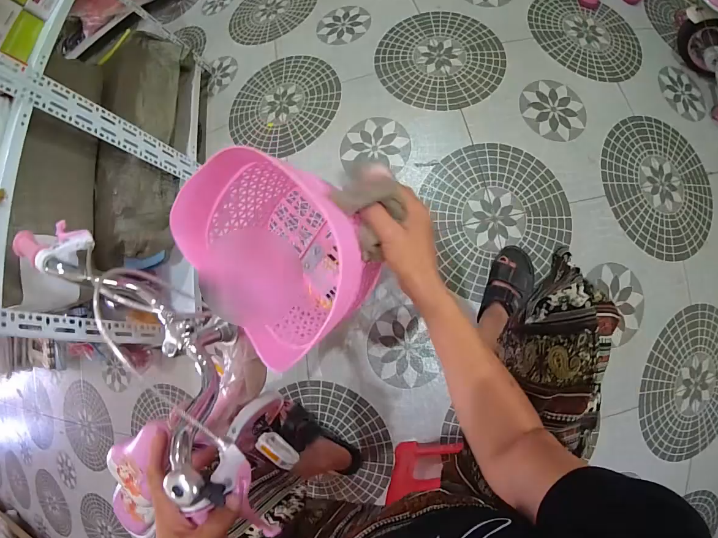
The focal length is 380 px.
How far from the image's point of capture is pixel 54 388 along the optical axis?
1.202m

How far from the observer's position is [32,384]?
1.279 metres

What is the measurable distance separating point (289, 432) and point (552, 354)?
681 mm

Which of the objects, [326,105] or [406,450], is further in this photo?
[326,105]

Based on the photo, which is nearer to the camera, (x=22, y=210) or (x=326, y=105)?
(x=22, y=210)

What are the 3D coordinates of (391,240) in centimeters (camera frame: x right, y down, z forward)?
(3.3, -2.8, 37.3)

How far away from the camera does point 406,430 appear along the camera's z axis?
2.719 ft

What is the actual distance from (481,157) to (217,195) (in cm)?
66.6

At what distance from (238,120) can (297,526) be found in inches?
44.62

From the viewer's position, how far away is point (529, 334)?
0.394 metres

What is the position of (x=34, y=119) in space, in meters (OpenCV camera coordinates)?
(-0.845, -0.409, 0.663)

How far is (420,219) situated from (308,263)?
0.198m

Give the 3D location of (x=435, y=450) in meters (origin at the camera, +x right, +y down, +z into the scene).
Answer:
(0.181, 0.396, 0.751)

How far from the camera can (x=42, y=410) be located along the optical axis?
1220 mm

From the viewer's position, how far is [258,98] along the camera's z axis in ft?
3.631

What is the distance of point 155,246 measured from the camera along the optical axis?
0.841 m

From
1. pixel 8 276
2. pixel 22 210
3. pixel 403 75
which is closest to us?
pixel 8 276

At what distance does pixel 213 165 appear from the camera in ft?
1.329

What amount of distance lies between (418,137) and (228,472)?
865 mm

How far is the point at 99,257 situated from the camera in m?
0.750

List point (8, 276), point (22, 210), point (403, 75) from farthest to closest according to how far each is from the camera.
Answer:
1. point (403, 75)
2. point (22, 210)
3. point (8, 276)

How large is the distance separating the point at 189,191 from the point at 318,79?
798 mm
